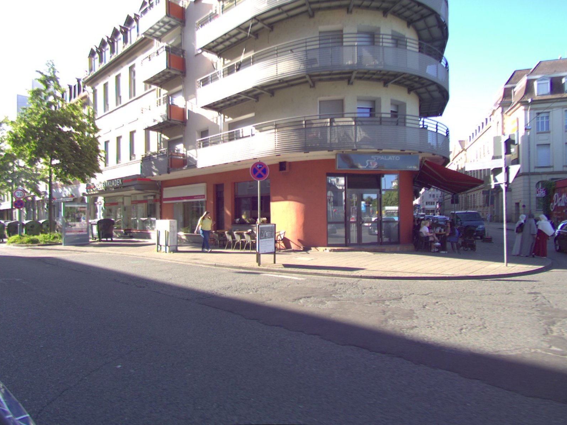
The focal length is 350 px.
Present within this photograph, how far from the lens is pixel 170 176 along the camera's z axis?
757 inches

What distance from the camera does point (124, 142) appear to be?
2615 cm

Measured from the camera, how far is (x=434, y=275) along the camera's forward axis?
9.61m

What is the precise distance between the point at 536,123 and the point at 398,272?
2177 inches

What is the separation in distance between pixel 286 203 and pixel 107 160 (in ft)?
65.7

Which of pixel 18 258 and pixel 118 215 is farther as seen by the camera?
pixel 118 215

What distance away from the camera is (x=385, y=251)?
14.3 m

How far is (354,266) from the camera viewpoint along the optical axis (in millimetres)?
11192

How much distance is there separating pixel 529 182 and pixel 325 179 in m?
50.2

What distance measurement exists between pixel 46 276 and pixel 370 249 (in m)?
11.6

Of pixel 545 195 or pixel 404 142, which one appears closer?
pixel 404 142

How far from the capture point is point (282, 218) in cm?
1531

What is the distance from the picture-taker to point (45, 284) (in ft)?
28.7

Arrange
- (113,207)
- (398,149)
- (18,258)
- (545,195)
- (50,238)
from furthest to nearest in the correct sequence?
(545,195)
(113,207)
(50,238)
(18,258)
(398,149)

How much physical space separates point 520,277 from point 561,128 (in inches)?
2132

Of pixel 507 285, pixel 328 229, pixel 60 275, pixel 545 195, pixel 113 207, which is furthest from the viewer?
pixel 545 195

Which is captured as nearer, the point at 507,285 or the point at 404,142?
the point at 507,285

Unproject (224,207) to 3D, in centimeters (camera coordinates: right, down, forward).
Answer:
(-300, -25, 1799)

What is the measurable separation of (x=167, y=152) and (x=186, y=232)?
511cm

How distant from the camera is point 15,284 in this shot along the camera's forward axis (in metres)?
8.70

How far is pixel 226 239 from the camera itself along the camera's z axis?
1609cm

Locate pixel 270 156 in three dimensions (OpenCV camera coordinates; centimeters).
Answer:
(-50, -215, 1388)

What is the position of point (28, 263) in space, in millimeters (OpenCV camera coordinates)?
(-10375, 2012, 14113)
